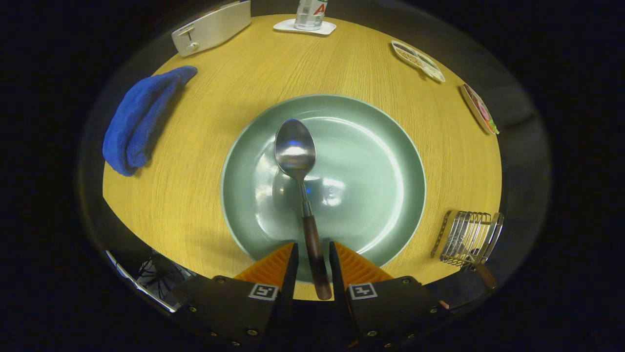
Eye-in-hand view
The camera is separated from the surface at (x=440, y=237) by 178 millimetres.
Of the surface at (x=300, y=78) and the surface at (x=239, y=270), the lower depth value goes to the surface at (x=239, y=270).
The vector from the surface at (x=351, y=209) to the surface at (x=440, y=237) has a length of 186 millimetres.
